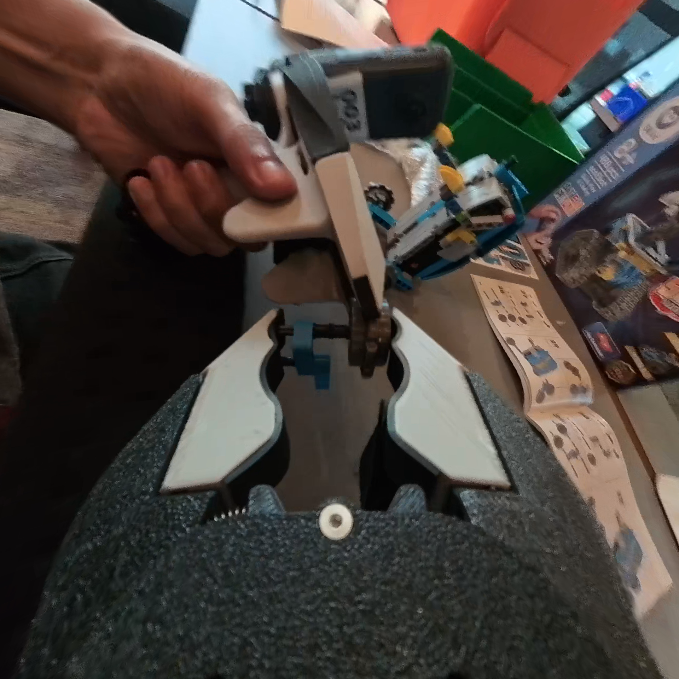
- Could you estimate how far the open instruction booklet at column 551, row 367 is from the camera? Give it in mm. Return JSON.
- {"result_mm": 333}
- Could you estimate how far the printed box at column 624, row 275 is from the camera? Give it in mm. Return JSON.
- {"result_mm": 387}
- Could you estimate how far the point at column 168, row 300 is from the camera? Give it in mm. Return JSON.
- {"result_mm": 179}
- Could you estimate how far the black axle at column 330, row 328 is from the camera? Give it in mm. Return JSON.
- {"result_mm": 122}
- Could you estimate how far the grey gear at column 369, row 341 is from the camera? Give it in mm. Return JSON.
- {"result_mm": 114}
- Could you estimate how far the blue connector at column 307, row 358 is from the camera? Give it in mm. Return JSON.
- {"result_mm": 123}
